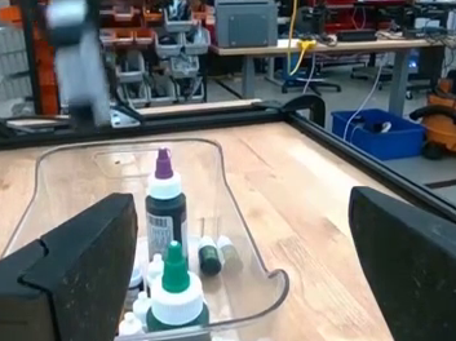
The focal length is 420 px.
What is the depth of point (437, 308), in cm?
7.3
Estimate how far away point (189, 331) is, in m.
0.20
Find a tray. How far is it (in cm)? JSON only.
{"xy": [242, 328], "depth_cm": 30.0}
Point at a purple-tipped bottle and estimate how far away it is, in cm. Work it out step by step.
Location: (167, 215)
Endpoints: (147, 205), (185, 202)
Apparent size = √((185 - 147)² + (205 - 202)²) = 38 px
Real size ≈ 2.6 cm
Distance = focal length · real size / apparent size = 420 · 2.6 / 38 = 28.7 cm
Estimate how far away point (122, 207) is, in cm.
9.0
